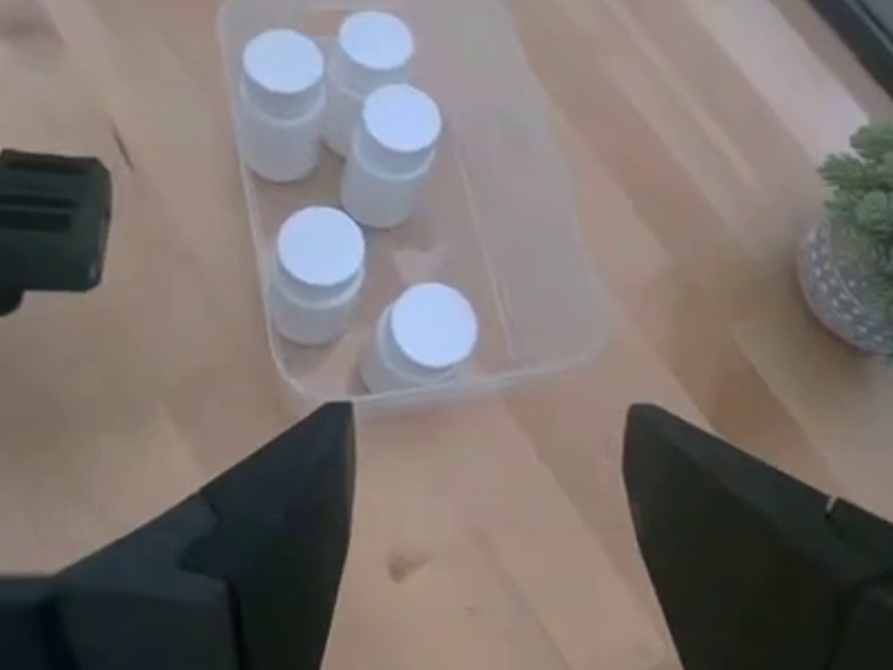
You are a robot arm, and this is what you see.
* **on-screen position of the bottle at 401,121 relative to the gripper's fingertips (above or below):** above
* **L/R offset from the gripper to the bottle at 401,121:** 1.8 cm to the left
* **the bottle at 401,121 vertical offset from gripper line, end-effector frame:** 3.0 cm up
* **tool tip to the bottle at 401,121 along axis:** 24.4 cm
